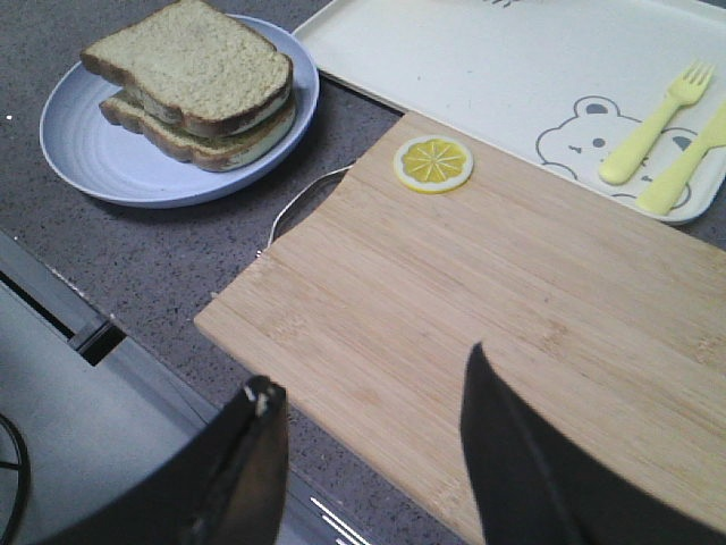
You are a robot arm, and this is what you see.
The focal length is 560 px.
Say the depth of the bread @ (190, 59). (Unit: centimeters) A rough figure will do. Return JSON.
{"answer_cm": 44}
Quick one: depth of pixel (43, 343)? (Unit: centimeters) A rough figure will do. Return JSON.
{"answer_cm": 134}
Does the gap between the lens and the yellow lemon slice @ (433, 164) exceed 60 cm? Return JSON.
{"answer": false}
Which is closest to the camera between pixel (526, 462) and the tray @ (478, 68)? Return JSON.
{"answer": "pixel (526, 462)"}
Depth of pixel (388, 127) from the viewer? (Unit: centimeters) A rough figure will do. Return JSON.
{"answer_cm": 47}
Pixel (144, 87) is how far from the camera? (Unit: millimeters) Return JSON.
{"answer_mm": 419}
